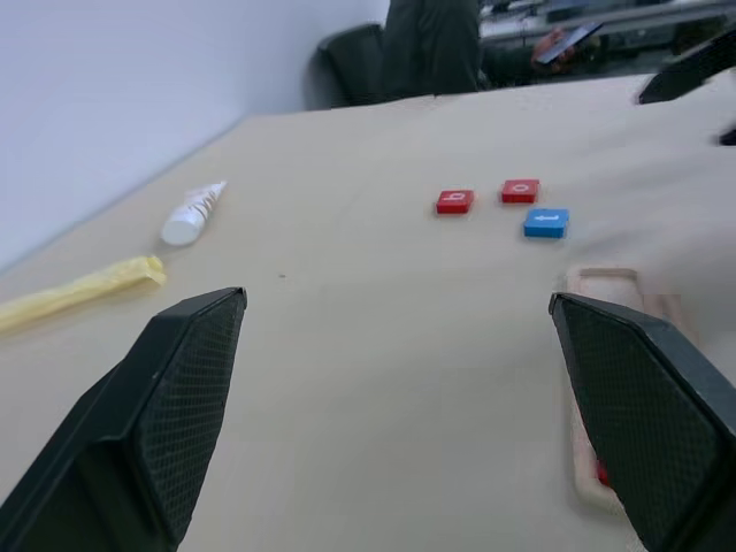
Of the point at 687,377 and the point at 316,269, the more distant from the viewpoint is the point at 316,269.
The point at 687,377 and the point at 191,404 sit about 2.9 inches from each other.
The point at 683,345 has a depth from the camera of 2.8 inches.
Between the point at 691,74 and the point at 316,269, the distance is 11.7 inches.
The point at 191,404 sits 2.8 inches from the camera.
